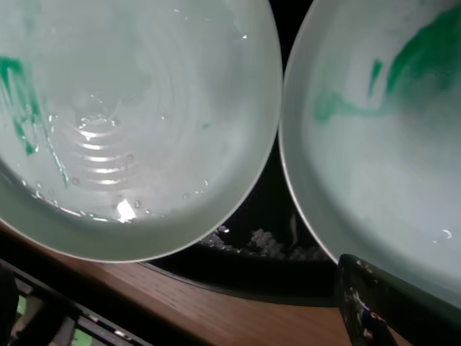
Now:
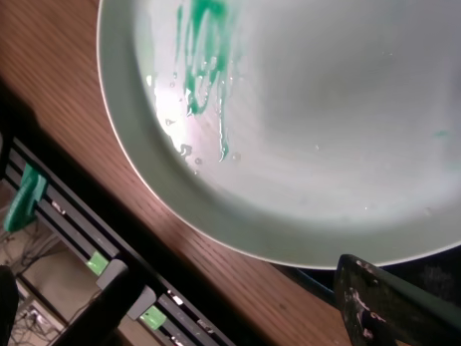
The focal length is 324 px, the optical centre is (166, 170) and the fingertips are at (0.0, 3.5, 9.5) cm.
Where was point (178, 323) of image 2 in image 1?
[102, 339]
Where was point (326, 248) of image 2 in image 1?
[168, 236]
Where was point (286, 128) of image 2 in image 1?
[102, 148]
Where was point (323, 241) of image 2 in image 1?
[163, 232]
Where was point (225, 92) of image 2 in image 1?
[47, 130]
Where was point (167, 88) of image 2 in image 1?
[4, 137]
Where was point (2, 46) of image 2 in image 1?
out of view
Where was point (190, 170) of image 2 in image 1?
[50, 202]
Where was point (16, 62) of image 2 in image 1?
out of view
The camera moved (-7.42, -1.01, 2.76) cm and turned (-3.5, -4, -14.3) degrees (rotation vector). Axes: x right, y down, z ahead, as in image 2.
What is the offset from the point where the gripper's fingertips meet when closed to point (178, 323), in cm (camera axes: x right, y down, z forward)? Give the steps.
Same point in image 1: (102, 339)
Lens distortion: small
Corrected for the turn = (102, 339) rotated by (3.5, 4, 14.3) degrees = (91, 295)
Shift in x = 91 − 178 = -87 px
Pixels from centre = 91 − 166 = -75 px
Depth = (focal length × move right − pixels from centre × move ahead) / shift = (324 × (-7.42) − (-75) × 2.76) / (-87) = (-2404.08 − (-207)) / (-87) = -2197.08 / (-87) = 25.3 cm
Right of the camera = (x − centre x) × depth / focal length = (178 − 166) × 25.3 / 324 = 0.9 cm
Down from the camera = (y − centre y) × depth / focal length = (323 − 170) × 25.3 / 324 = 11.9 cm
Offset = (right, down, depth) − fingertips = (0.9, 11.9, 25.3) − (0.0, 3.5, 9.5) = (0.9, 8.4, 15.8) cm
Would closing now pinch that exact spot? no
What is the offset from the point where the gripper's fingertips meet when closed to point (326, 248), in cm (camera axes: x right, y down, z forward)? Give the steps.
Same point in image 1: (168, 236)
Lens distortion: small
Corrected for the turn = (168, 236) rotated by (3.5, 4, 14.3) degrees = (177, 217)
Shift in x = 177 − 326 = -149 px
Pixels from centre = 177 − 166 = 11 px
Depth = (focal length × move right − pixels from centre × move ahead) / shift = (324 × (-7.42) − 11 × 2.76) / (-149) = (-2404.08 − 30.36) / (-149) = -2434.44 / (-149) = 16.3 cm
Right of the camera = (x − centre x) × depth / focal length = (326 − 166) × 16.3 / 324 = 8.0 cm
Down from the camera = (y − centre y) × depth / focal length = (248 − 170) × 16.3 / 324 = 3.9 cm
Offset = (right, down, depth) − fingertips = (8.0, 3.9, 16.3) − (0.0, 3.5, 9.5) = (8.0, 0.4, 6.8) cm
Would closing now pinch that exact spot? no
